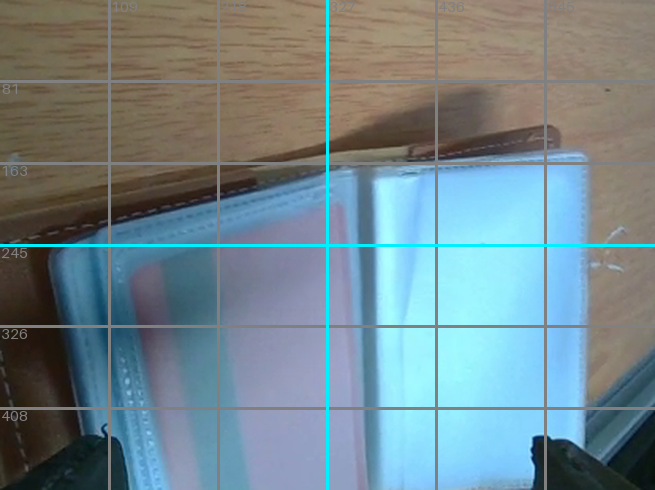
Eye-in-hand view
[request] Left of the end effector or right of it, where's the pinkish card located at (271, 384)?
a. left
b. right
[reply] a
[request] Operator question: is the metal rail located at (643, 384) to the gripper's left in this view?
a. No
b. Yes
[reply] a
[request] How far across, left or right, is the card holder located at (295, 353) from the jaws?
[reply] 0.7 cm to the left
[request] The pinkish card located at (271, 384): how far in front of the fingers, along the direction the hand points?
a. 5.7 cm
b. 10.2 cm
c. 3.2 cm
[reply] c
